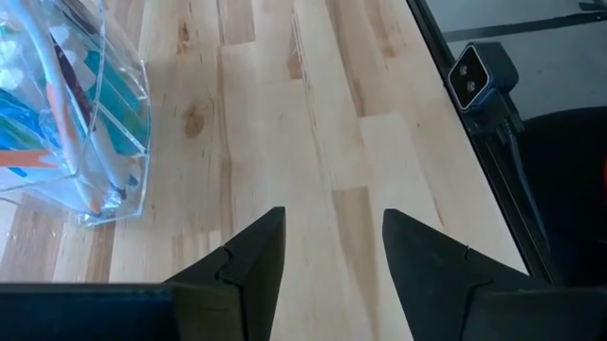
Input: how far up or down should you move the gripper, in its own frame, to line up on the station at (x=77, y=123)?
Output: Up 21mm
Input: How far should the hand move laterally to line up with the station at (x=77, y=123)?
Output: Left 146mm
Input: how far forward must the claw go to be level with the station at (x=77, y=123)
Output: 83mm
